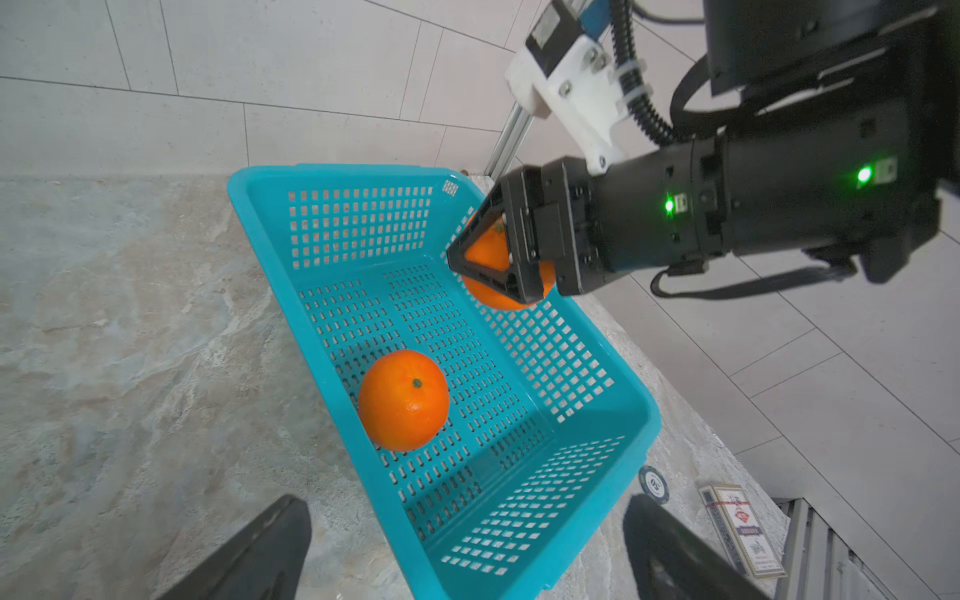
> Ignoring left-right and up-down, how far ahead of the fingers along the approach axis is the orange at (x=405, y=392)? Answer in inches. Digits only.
5.6
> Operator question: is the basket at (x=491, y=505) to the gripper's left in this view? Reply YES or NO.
NO
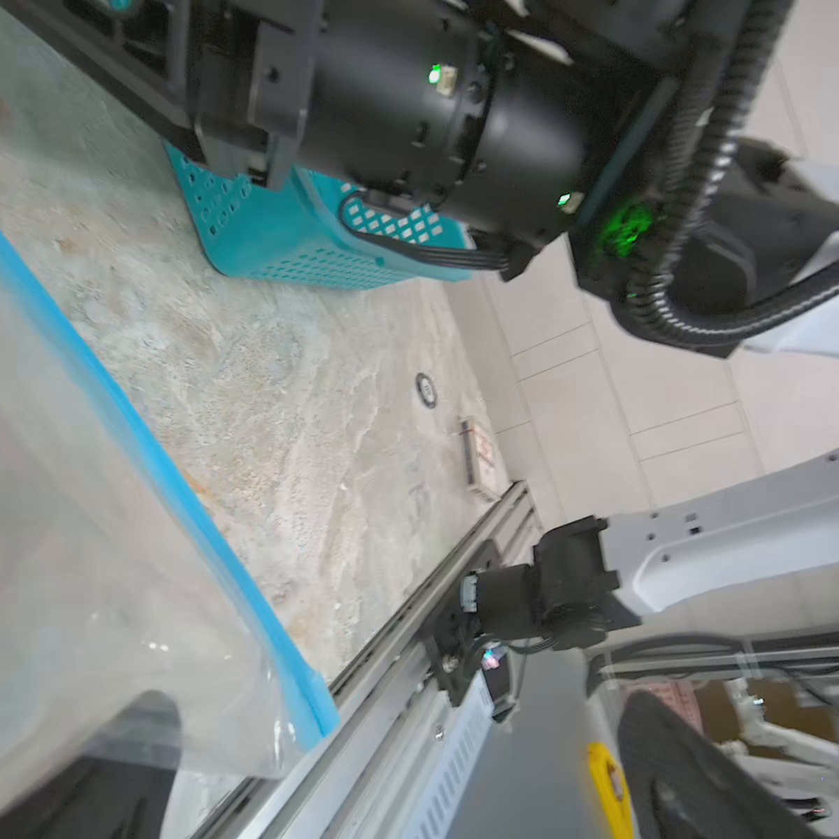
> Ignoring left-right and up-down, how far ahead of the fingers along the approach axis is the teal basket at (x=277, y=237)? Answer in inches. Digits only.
8.7
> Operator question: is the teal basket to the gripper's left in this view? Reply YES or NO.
YES
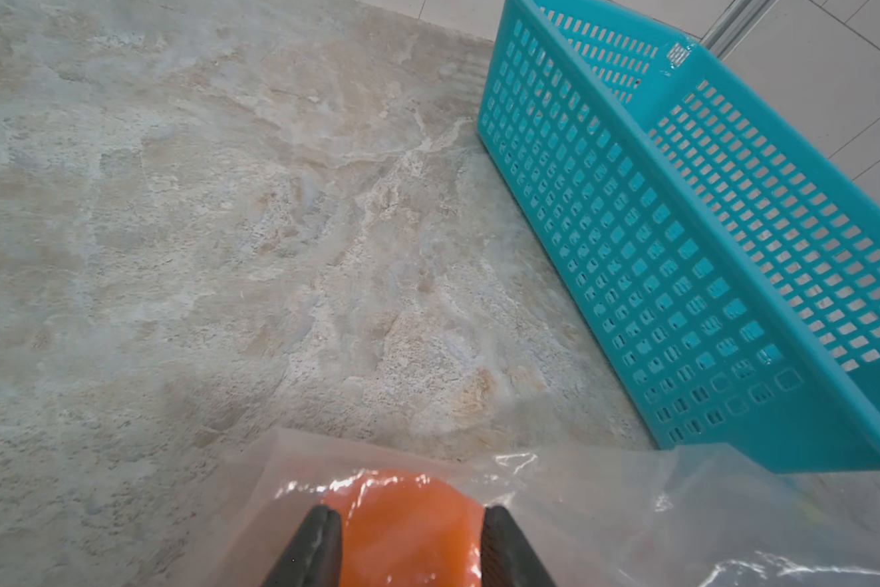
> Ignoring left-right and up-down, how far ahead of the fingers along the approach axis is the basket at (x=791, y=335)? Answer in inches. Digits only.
2.9
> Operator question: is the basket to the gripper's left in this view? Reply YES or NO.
NO
